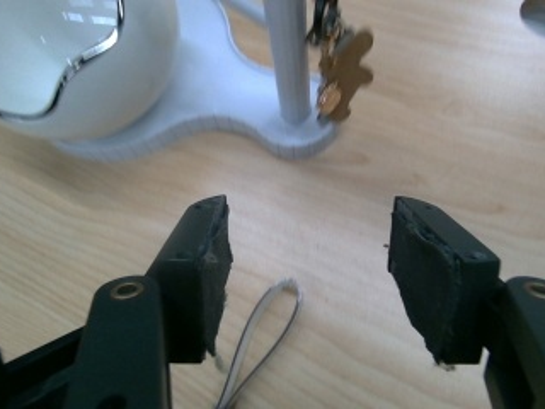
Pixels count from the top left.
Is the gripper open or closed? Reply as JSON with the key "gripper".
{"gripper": "open"}
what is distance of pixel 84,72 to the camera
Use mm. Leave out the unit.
178
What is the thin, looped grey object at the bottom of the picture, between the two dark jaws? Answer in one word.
strap
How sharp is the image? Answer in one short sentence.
The image is somewhat soft and blurry, especially toward the top.
